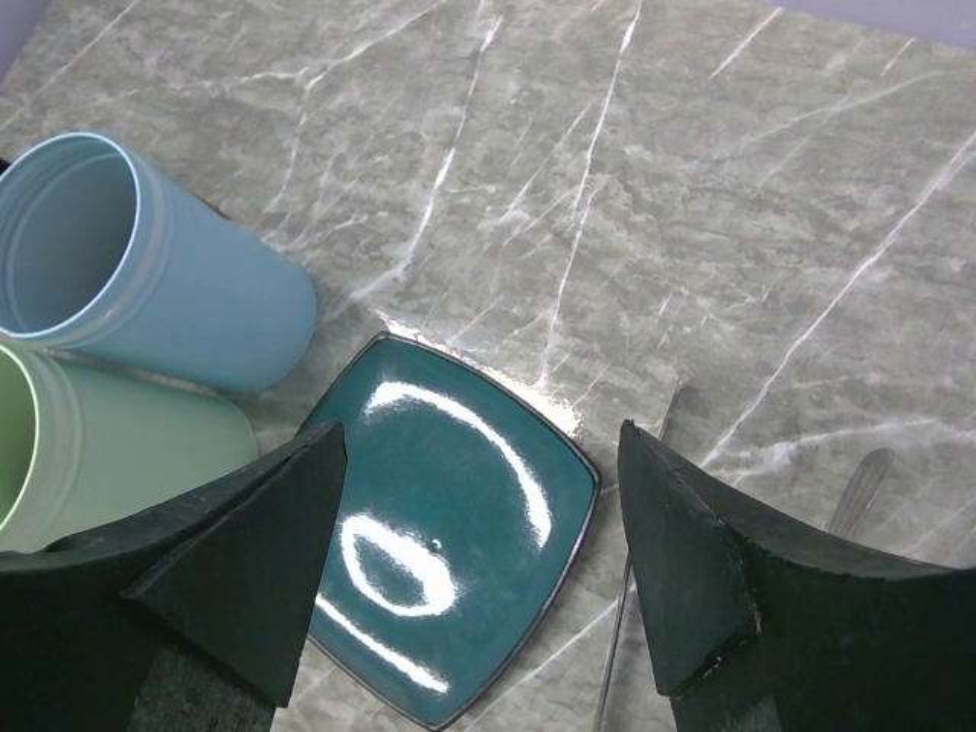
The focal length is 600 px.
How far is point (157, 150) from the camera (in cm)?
49.3
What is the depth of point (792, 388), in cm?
33.8
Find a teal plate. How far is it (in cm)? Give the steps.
Pixel: (468, 496)
Edges: (325, 651), (515, 397)
Span in the image = sqrt((515 - 325)**2 + (651 - 397)**2) = 317 px
Actual span ~ 18.7 cm
Depth = focal length * actual span / span in the image = 600 * 18.7 / 317 = 35.4 cm
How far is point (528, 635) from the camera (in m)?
0.324
